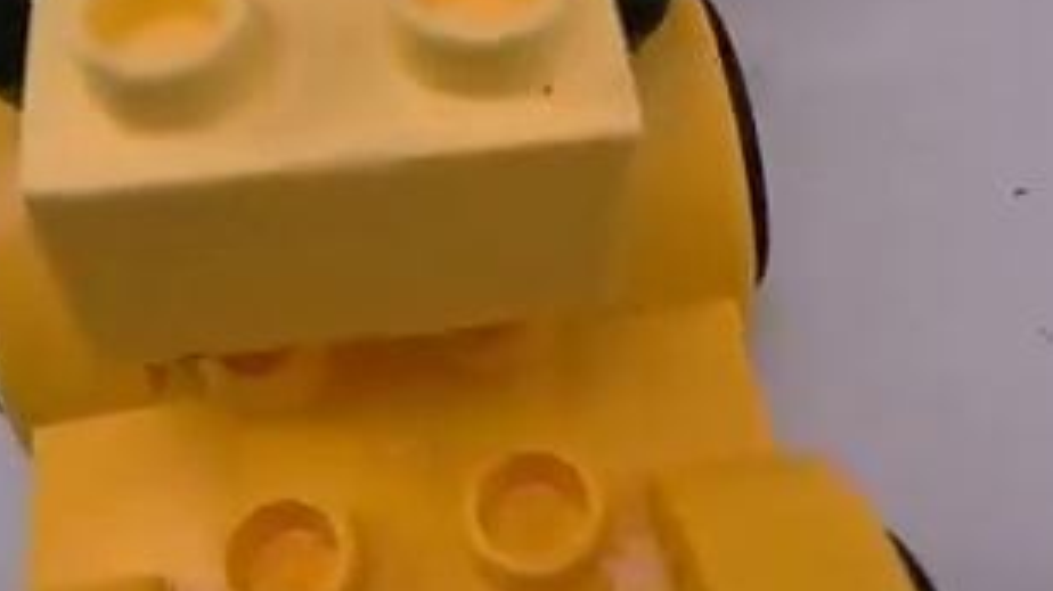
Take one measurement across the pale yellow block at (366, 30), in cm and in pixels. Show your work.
Actual size ≈ 3.2 cm
Edges: (29, 64), (618, 5)
Apparent size = √((618 - 29)² + (64 - 5)²) = 592 px
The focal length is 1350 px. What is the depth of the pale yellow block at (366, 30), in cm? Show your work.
Depth = focal length · actual size / apparent size = 1350 · 3.2 / 592 = 7.3 cm
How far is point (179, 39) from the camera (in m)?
0.075
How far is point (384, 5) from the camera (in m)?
0.074
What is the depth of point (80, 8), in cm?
7.3
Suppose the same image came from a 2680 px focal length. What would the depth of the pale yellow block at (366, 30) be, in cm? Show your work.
Depth = focal length · actual size / apparent size = 2680 · 3.2 / 592 = 14.5 cm
